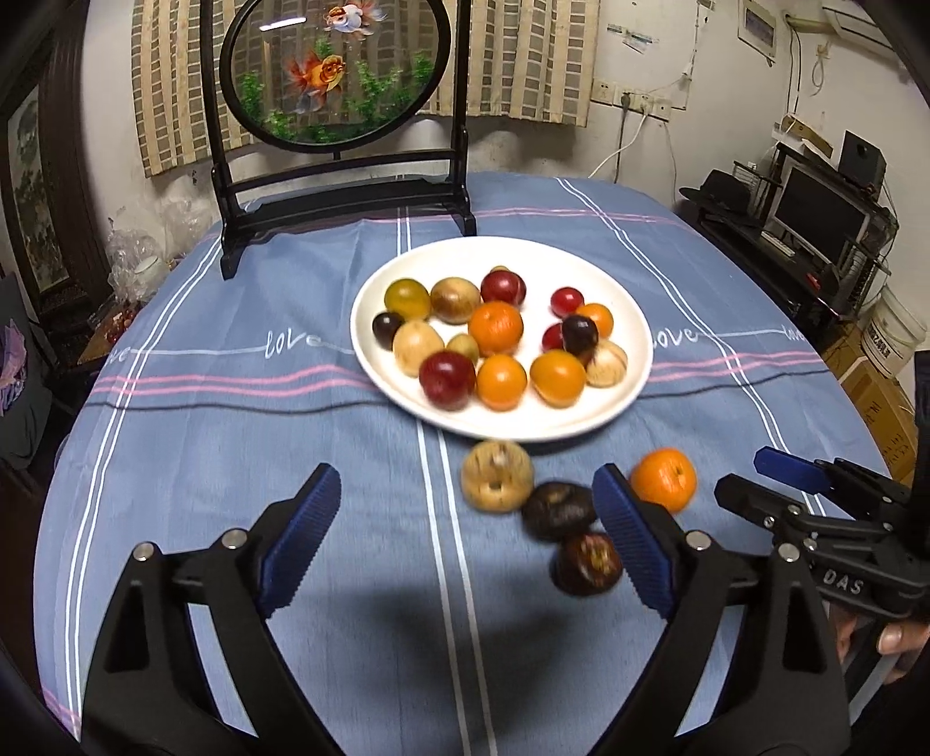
- Assuming identical actual sizes, which would cover more pixels: the black-framed goldfish screen or the tan fruit near (497, 476)?
- The tan fruit
- To shift the view from the black-framed goldfish screen toward the orange near (664, 479), should the camera pan right or left?
- Right
- Would it be a mistake to describe the orange near (664, 479) as being to the right of the black-framed goldfish screen in this photo?
- No
- For which would a laser rangefinder at the camera measure a longer light flight time: the orange near (664, 479) or the black-framed goldfish screen?
- The black-framed goldfish screen
- Does the part of the white plate near (633, 348) fall inside the left half of the frame?
- No
